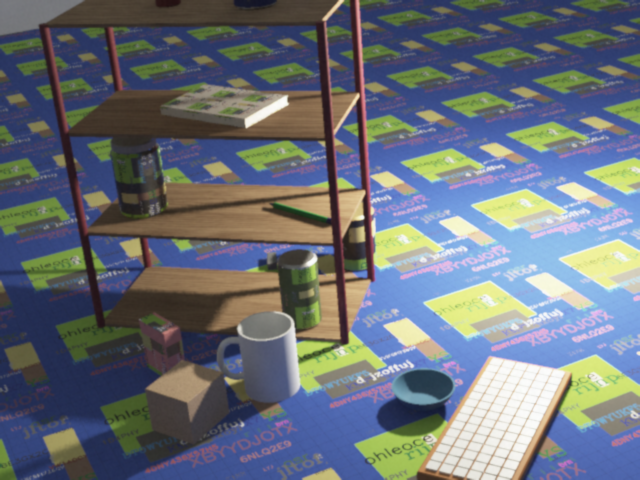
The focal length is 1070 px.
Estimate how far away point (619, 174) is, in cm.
226.2
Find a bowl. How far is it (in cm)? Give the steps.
Location: (423, 388)
Edge pixels: (392, 389), (454, 389)
Apparent span = 454 − 392 = 62 px
True span ≈ 9.1 cm
Depth = focal length × true span ÷ apparent span = 1070 × 9.1 ÷ 62 = 157.0 cm
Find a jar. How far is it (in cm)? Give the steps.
Location: (138, 177)
Edge pixels: (132, 138), (145, 218)
Apparent span = √((145 − 132)² + (218 − 138)²) = 81 px
True span ≈ 13.7 cm
Depth = focal length × true span ÷ apparent span = 1070 × 13.7 ÷ 81 = 181.0 cm
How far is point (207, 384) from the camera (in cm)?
153.0
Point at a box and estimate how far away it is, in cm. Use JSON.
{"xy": [161, 343], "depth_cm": 165.0}
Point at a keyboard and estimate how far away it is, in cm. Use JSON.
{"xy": [497, 423], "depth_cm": 148.8}
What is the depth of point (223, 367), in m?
1.614
